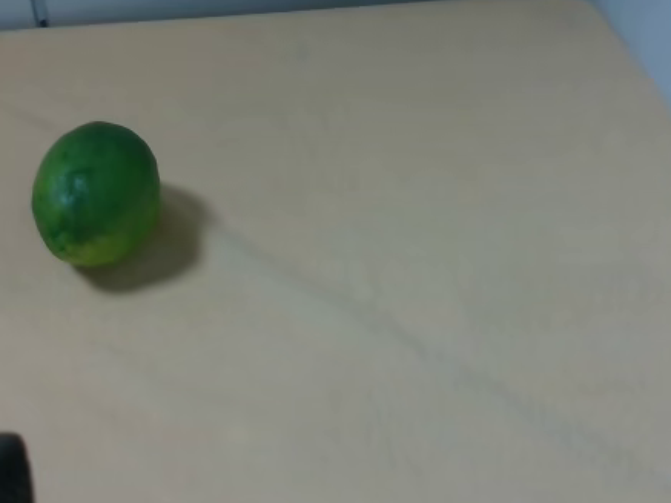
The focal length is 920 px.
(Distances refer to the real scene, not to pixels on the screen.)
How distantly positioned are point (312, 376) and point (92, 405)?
101 millimetres

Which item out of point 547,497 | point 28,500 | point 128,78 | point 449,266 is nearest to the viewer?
point 28,500

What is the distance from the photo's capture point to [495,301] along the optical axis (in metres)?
0.475

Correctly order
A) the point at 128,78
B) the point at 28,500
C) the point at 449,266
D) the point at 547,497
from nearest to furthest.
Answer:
the point at 28,500, the point at 547,497, the point at 449,266, the point at 128,78

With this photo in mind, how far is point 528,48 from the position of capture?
25.00 inches

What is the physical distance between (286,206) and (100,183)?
0.112m

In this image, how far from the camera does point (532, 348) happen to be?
453 mm

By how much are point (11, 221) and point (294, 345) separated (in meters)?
0.179

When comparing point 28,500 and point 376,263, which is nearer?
point 28,500

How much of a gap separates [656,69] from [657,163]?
0.294ft

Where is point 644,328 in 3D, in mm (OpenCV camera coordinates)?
(155, 39, 463)

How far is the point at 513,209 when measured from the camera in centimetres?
52.3

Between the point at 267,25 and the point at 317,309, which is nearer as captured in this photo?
the point at 317,309

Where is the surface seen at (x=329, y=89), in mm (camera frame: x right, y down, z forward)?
(-4, -105, 601)

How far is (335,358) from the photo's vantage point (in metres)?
0.448

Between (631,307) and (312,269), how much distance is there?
0.545 ft

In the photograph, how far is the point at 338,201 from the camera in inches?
20.76

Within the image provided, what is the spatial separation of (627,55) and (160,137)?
12.52 inches

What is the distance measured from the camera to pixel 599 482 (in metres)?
0.402

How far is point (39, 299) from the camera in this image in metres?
0.473

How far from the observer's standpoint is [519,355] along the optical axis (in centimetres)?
45.1

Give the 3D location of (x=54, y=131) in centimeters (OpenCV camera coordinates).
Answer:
(-17.0, -7.3, 56.9)
